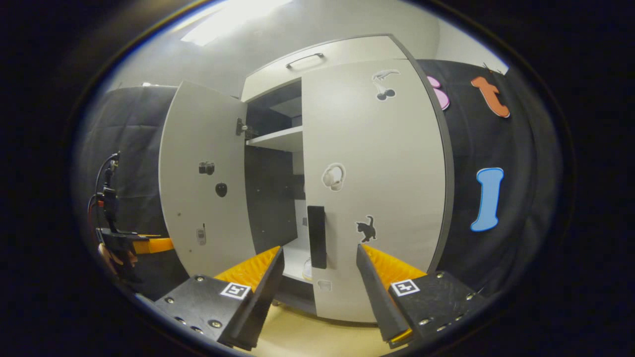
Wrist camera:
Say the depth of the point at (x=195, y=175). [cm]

29.2cm

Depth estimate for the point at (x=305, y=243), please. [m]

0.630m

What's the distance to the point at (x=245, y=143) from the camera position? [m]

0.438m

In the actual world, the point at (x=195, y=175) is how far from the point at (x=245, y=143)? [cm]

19.9cm

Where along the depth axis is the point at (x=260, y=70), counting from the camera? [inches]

15.0in

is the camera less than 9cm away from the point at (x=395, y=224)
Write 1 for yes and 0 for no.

0

